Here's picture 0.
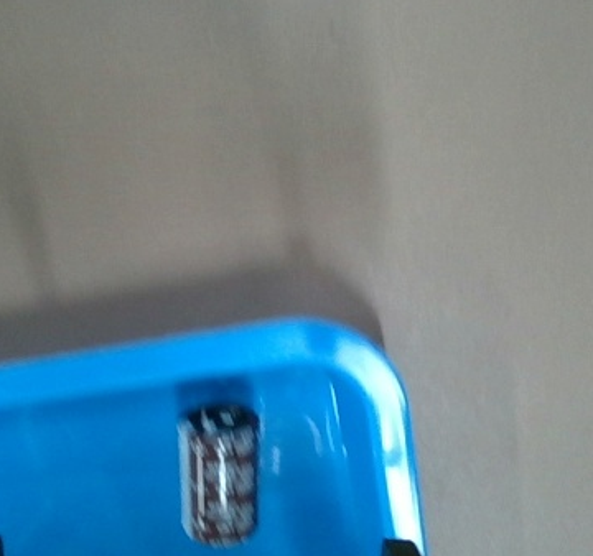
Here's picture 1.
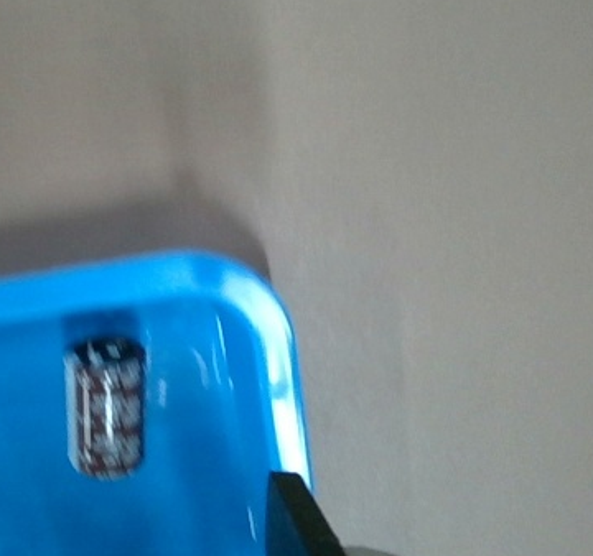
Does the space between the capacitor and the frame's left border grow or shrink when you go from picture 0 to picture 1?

shrink

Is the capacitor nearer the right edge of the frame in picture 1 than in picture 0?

no

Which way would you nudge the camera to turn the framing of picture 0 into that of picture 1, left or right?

right

